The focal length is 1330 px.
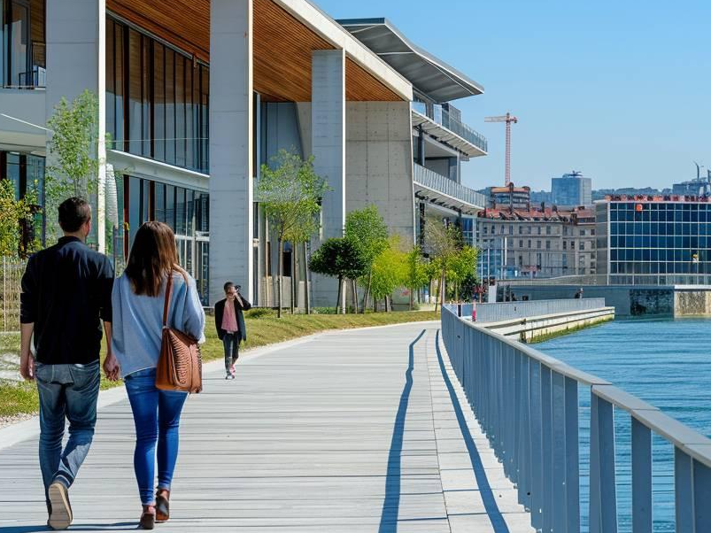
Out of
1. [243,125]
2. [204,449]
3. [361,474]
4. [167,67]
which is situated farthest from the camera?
[167,67]

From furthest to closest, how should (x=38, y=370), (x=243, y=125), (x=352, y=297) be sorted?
1. (x=352, y=297)
2. (x=243, y=125)
3. (x=38, y=370)

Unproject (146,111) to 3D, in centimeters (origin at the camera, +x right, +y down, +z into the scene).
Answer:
(-735, -548, 4714)

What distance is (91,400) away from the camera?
8.16 metres

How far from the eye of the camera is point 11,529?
8.32 metres

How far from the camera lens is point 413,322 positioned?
60956mm

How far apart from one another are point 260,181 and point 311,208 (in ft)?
8.03

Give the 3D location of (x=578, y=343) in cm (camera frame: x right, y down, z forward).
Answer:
(1149, 400, 6802)

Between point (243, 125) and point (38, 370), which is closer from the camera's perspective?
point (38, 370)

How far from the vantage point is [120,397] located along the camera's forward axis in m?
18.7

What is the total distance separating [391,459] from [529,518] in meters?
3.50

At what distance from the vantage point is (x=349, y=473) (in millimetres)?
10896

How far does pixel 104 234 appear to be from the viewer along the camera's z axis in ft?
93.2

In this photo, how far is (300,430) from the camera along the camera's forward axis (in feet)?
47.2

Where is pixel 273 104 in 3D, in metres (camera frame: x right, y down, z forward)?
(-4.17, -8.24, 67.53)

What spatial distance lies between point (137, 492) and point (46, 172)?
18650 millimetres

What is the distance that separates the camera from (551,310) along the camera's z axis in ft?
246

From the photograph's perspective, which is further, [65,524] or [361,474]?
[361,474]

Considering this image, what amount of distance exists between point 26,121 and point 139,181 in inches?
575

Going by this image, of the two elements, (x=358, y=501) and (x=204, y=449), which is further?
(x=204, y=449)

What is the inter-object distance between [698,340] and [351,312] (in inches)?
870

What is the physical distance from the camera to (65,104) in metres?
28.1

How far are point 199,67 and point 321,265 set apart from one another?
9.60 metres
